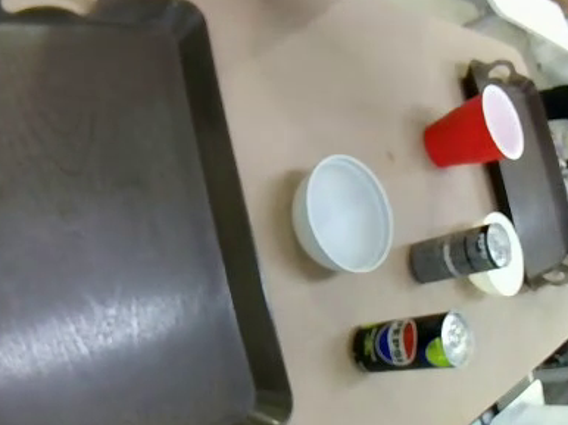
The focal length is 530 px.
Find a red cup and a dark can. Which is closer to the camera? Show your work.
Red cup: pixel (480, 133), depth ≈ 62.5 cm
Dark can: pixel (424, 341), depth ≈ 47.1 cm
Compare the depths: 47.1 < 62.5
Closer: dark can
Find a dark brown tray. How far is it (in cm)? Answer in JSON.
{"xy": [87, 331], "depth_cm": 33.9}
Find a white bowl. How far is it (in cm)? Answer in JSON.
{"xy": [343, 219], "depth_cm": 55.0}
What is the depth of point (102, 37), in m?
0.374
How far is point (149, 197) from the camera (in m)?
0.391
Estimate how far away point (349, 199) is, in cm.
54.3
